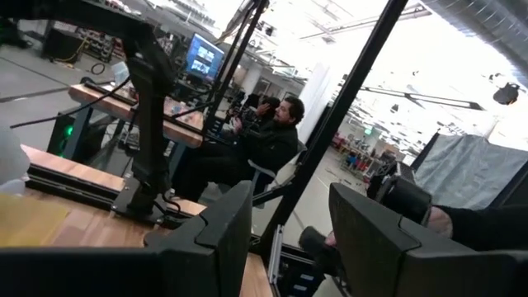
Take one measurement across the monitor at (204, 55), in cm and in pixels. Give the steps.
Actual size: about 39.8 cm
Endpoints: (196, 76), (210, 43)
Size in pixels = sqrt((210 - 196)^2 + (76 - 43)^2) = 36 px
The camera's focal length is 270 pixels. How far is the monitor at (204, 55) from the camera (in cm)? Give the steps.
Depth = focal length * actual size / size in pixels = 270 * 39.8 / 36 = 298.5 cm
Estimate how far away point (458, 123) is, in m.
4.185
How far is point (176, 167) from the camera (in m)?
1.924
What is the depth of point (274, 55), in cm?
507.8
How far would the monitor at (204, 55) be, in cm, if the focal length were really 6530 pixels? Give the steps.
Depth = focal length * actual size / size in pixels = 6530 * 39.8 / 36 = 7219.3 cm
